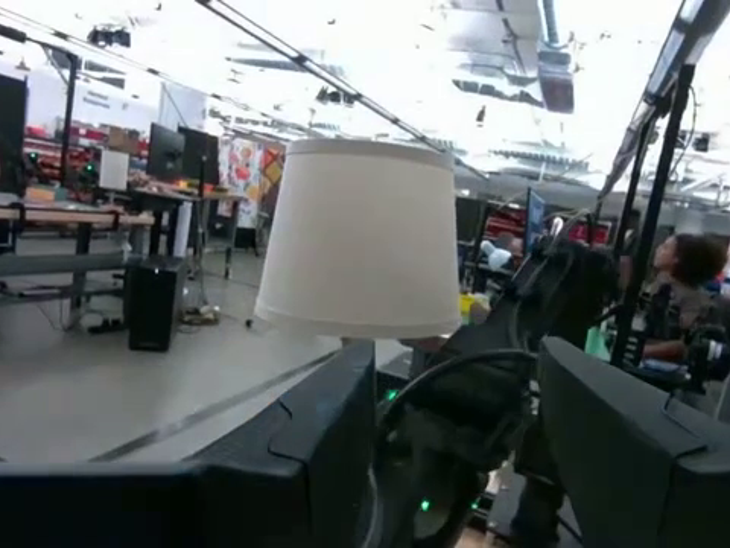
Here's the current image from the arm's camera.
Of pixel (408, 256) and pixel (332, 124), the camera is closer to pixel (408, 256).
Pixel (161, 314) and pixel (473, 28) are 3.7 m apart.
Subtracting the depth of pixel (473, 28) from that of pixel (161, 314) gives -1.0 m.
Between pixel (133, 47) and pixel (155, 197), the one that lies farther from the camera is pixel (133, 47).
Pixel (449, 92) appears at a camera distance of 5.5 m.
